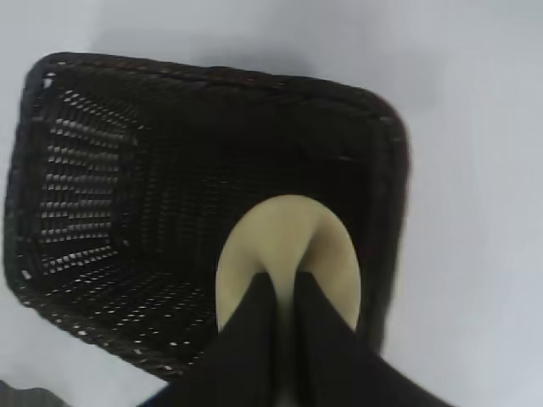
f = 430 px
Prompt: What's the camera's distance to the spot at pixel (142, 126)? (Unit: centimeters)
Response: 40 cm

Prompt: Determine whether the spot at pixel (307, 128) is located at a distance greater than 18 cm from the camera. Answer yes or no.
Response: Yes

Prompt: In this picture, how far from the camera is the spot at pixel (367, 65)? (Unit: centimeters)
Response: 34 cm

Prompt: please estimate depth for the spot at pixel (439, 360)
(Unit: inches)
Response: 12 in

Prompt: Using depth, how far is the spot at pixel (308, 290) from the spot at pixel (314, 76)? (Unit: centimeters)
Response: 28 cm

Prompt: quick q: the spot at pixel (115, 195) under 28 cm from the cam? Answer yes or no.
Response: No

